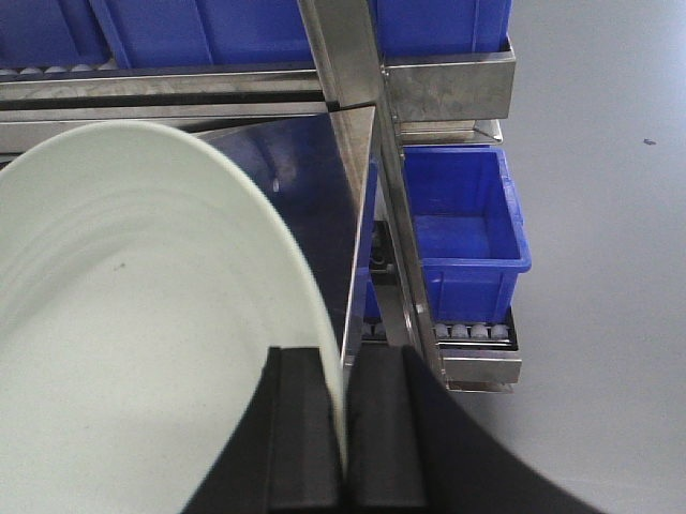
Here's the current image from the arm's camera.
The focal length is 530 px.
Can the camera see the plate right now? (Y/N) Y
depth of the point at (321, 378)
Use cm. 10
